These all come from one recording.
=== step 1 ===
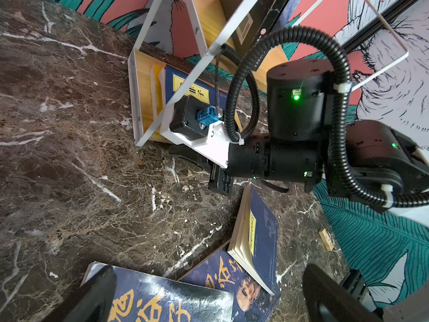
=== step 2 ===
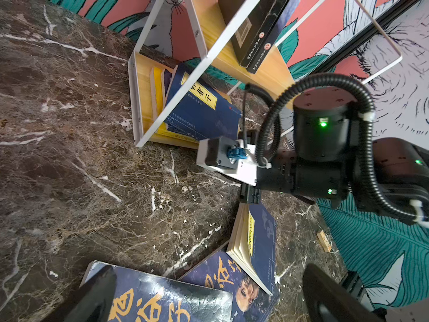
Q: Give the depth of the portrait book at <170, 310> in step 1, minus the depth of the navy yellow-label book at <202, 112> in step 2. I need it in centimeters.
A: -15.0
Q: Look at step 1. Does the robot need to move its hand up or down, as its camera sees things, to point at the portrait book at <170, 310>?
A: down
